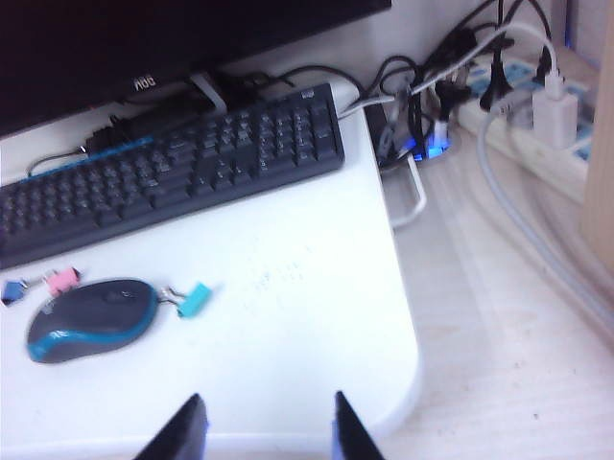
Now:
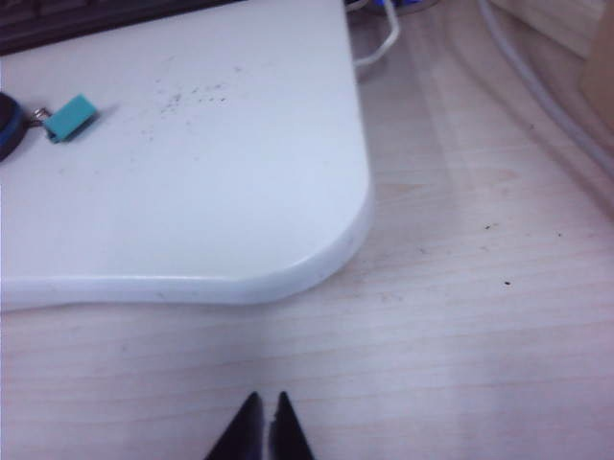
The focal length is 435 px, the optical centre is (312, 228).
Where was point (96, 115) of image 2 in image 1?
[209, 294]
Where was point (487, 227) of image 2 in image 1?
[516, 365]
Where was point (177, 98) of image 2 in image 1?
[266, 276]
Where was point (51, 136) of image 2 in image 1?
[179, 313]
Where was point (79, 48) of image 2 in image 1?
[183, 228]
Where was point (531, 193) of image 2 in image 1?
[549, 332]
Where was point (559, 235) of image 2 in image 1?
[574, 370]
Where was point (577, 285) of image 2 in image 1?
[590, 415]
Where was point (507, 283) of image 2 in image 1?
[535, 416]
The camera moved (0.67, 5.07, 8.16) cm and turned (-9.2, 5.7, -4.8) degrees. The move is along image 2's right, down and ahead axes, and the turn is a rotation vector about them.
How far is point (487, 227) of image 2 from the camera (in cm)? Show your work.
In image 1: (516, 365)
Lens distortion: small
Without the rotation = (516, 365) rotated by (9.2, -5.7, 4.8) degrees = (451, 301)
Parallax in y = 301 - 227 = 74 px
Pixels from centre = 301 - 228 = 73 px
Depth = (focal length * move down - pixels from centre * move ahead) / parallax = (435 * 5.07 - 73 * 8.16) / 74 = (2205.45 - 595.68) / 74 = 1609.77 / 74 = 21.8 cm
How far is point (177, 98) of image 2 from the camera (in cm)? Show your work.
In image 1: (266, 276)
Lens distortion: small
Without the rotation = (266, 276) rotated by (9.2, -5.7, 4.8) degrees = (221, 200)
Parallax in y = 200 - 98 = 102 px
Pixels from centre = 200 - 228 = -28 px
Depth = (focal length * move down - pixels from centre * move ahead) / parallax = (435 * 5.07 - (-28) * 8.16) / 102 = (2205.45 - (-228.48)) / 102 = 2433.93 / 102 = 23.9 cm
